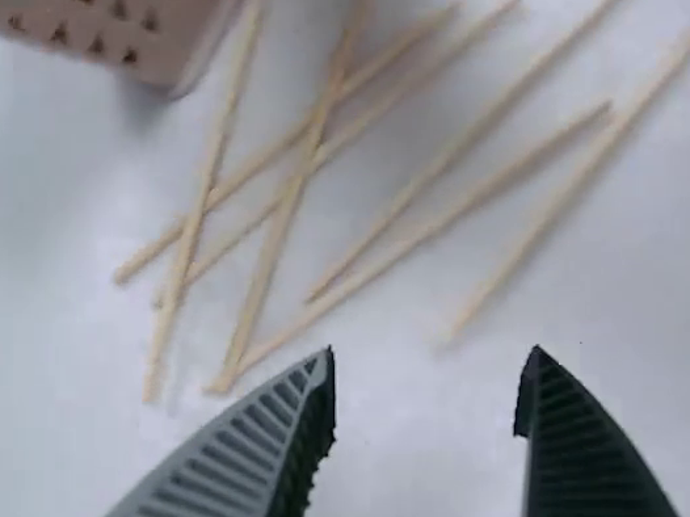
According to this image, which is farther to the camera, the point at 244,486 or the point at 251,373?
the point at 251,373

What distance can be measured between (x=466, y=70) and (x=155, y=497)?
0.165 m

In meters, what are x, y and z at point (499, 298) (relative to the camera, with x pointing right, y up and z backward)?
(0.054, -0.014, -0.208)

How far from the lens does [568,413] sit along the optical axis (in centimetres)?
10.5

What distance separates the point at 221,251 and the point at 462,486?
0.133 meters

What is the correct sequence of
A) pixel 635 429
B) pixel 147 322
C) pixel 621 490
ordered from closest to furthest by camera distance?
pixel 621 490 < pixel 635 429 < pixel 147 322

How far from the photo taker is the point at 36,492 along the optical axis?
0.310 m

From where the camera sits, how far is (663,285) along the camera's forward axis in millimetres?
189

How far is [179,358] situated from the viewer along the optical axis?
0.872 ft

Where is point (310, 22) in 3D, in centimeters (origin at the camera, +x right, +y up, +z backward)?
(-1.3, 8.7, -22.1)

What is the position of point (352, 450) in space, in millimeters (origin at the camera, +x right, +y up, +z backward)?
(3, -77, -239)

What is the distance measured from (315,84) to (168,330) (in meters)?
0.125

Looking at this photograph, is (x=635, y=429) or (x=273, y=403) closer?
(x=273, y=403)

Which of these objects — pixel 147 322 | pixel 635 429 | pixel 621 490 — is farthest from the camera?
pixel 147 322

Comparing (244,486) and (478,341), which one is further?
(478,341)

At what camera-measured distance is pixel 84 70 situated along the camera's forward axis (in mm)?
265

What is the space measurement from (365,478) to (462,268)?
0.310ft

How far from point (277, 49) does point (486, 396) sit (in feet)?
0.496

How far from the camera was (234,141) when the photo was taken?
0.239m

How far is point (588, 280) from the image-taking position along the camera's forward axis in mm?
197

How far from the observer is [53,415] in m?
0.300

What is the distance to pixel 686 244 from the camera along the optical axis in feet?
0.608

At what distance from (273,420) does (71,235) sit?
8.46 inches
